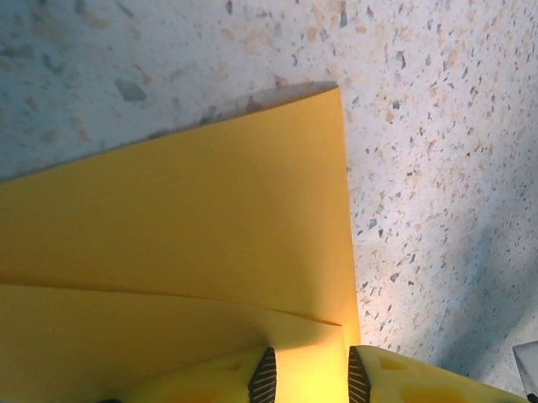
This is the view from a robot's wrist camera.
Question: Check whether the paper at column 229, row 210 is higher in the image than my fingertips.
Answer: Yes.

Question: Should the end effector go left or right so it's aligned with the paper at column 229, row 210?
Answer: Left, no doubt.

